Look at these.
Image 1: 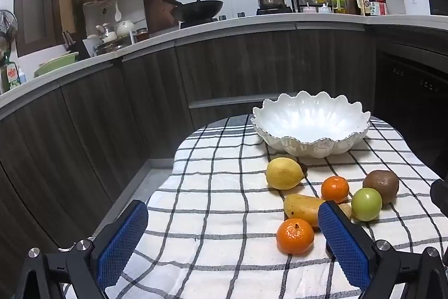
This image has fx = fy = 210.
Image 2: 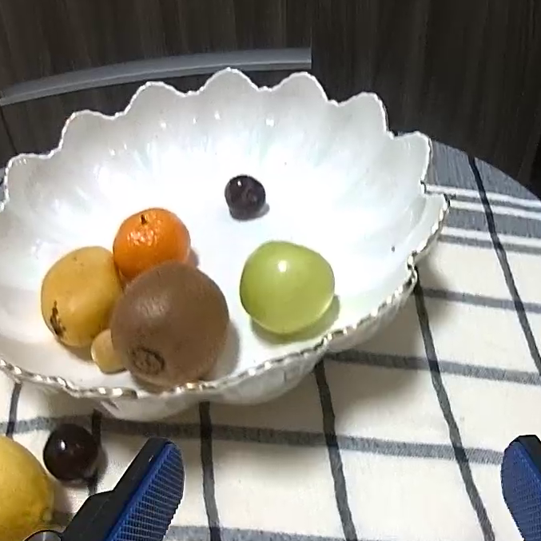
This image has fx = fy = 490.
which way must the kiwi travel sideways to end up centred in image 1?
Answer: Left
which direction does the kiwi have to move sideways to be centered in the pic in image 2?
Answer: Right
